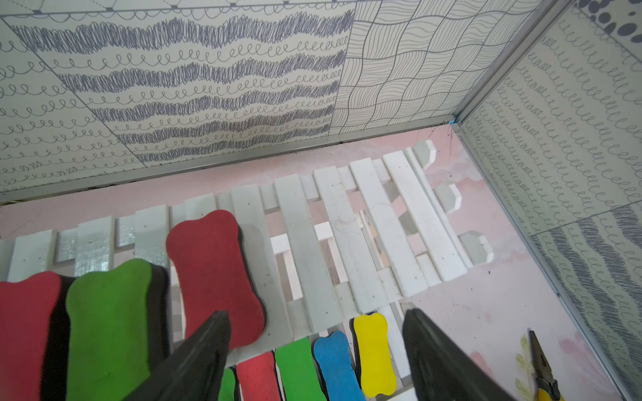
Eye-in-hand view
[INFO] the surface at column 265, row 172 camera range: 19.3 in
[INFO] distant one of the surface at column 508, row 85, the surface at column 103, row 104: the surface at column 508, row 85
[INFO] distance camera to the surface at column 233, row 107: 16.4 in
